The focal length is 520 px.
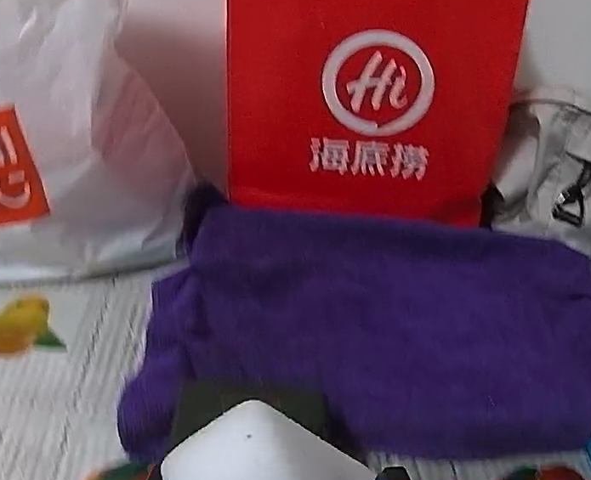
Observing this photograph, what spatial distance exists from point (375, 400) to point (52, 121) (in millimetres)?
264

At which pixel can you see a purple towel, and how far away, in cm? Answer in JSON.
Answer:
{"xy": [389, 336], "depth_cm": 37.6}

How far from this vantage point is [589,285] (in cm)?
39.6

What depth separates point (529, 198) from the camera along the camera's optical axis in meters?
0.46

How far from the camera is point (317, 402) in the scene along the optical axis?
254mm

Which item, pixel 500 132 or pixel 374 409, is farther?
pixel 500 132

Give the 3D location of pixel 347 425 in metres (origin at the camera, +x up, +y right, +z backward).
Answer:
(-0.103, 0.030, -0.278)

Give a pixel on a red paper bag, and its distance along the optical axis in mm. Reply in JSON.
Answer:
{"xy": [372, 70], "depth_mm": 378}

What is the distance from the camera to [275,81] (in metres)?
0.38

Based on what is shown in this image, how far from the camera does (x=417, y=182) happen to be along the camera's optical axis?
433 millimetres

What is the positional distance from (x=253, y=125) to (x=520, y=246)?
25.9 cm

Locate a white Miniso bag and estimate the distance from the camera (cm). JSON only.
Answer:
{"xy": [5, 96], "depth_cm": 27.9}

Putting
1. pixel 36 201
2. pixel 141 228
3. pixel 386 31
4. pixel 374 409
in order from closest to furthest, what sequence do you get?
1. pixel 374 409
2. pixel 36 201
3. pixel 386 31
4. pixel 141 228

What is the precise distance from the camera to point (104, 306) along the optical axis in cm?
38.0

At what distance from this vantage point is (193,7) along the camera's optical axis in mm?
448

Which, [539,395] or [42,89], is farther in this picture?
[539,395]

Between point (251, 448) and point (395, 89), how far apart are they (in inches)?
13.34

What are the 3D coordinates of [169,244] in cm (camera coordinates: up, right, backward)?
(-0.2, -10.0, -41.3)

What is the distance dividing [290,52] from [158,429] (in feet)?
0.90

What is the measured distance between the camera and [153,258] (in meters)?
0.41
